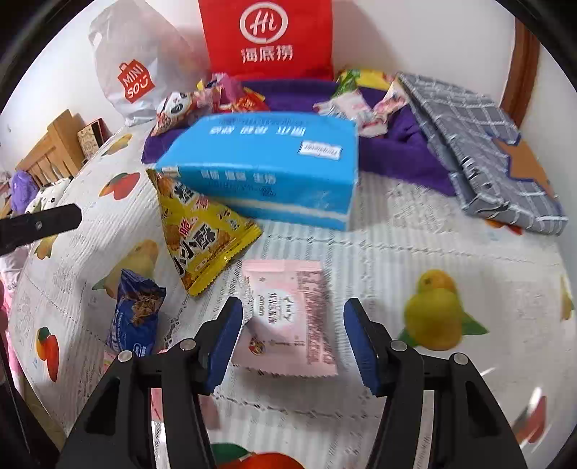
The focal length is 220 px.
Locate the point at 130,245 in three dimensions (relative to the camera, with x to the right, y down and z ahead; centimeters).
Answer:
(-15.6, 0.1, 17.2)

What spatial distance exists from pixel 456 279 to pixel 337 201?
11.5 cm

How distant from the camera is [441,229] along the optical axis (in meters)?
0.17

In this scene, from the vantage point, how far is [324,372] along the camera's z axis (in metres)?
0.11

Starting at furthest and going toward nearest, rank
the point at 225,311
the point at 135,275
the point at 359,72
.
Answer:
the point at 359,72 > the point at 135,275 > the point at 225,311

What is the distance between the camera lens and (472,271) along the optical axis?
0.466 ft

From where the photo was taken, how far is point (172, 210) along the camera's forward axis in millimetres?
128

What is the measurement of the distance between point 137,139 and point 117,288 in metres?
0.32

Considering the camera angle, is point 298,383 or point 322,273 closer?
point 298,383

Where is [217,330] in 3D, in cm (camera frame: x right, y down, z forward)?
(-3.1, 3.5, 8.3)

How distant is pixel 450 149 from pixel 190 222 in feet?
0.90

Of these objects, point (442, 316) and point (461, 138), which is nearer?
point (442, 316)

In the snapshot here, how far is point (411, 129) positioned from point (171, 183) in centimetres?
24.3

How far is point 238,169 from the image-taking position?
5.29 inches

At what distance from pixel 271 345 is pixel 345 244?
0.09 metres

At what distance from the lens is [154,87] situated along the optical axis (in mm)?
288

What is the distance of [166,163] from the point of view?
5.72 inches

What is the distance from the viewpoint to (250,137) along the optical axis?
14.6 centimetres

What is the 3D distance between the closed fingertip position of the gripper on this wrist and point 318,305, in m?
0.01

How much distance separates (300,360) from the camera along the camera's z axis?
109 millimetres

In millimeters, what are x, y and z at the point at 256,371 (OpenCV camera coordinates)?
(-22, 74, 114)

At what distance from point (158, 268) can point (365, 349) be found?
0.530 ft

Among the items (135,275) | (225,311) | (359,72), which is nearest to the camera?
(225,311)

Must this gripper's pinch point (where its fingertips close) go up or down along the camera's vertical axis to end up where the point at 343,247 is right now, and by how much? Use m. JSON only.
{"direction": "up", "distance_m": 0.035}

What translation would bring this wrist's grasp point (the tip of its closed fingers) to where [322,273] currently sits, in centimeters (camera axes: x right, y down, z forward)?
(1.9, -1.7, 2.1)

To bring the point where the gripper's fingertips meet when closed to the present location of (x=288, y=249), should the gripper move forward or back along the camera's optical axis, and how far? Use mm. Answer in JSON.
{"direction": "forward", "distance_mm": 34}

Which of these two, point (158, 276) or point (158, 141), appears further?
point (158, 141)
